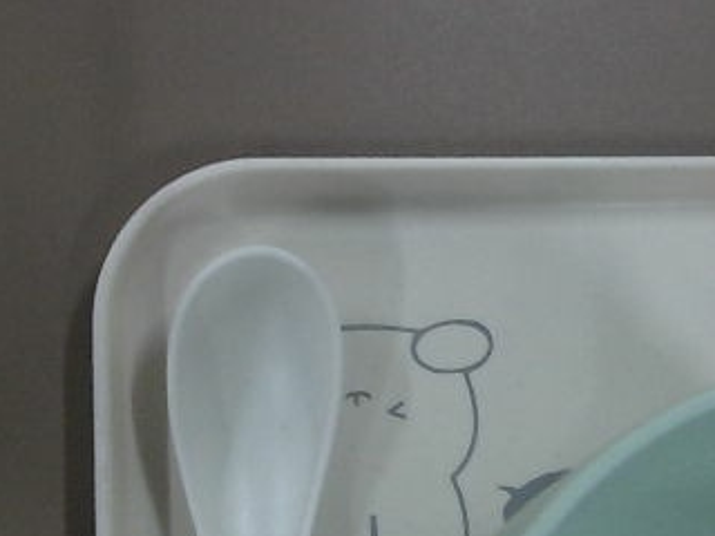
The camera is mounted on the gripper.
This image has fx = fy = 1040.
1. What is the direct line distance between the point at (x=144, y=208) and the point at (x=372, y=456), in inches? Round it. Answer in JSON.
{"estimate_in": 3}
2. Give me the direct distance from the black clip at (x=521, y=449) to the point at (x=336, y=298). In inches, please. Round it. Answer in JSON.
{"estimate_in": null}
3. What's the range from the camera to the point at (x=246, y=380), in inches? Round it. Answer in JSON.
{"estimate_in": 9}
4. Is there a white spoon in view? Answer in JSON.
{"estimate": true}
